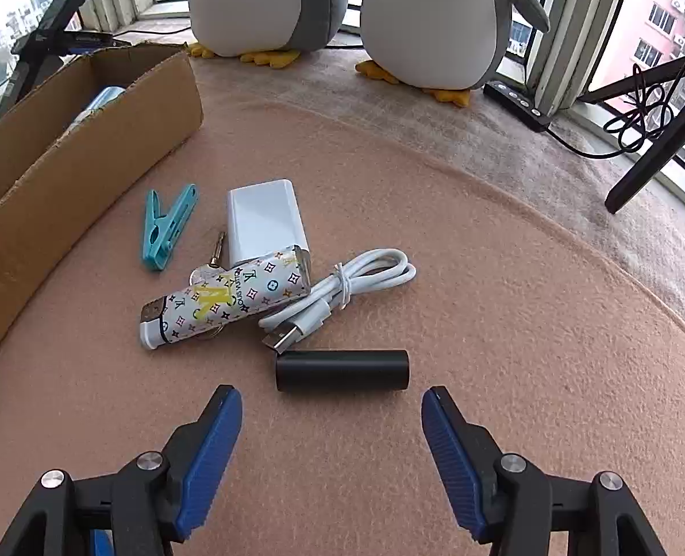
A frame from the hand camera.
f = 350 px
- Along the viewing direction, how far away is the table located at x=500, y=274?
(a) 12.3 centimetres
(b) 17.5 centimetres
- b
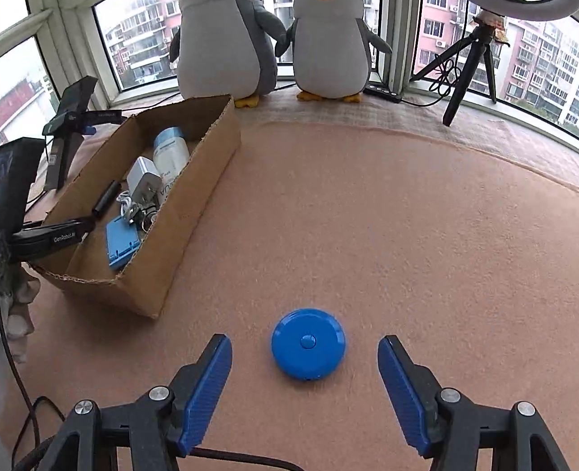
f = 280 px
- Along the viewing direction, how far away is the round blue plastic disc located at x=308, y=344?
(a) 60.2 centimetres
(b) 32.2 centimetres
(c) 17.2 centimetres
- c
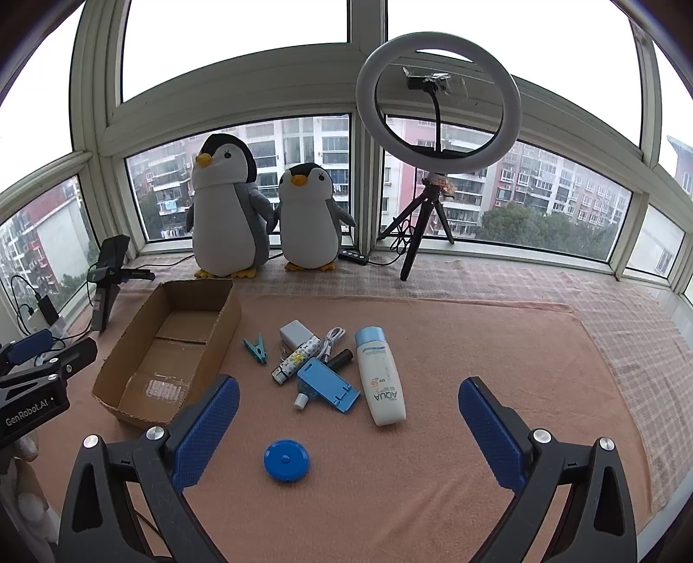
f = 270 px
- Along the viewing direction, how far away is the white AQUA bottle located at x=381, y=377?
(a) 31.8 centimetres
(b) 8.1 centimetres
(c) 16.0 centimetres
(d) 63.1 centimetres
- a
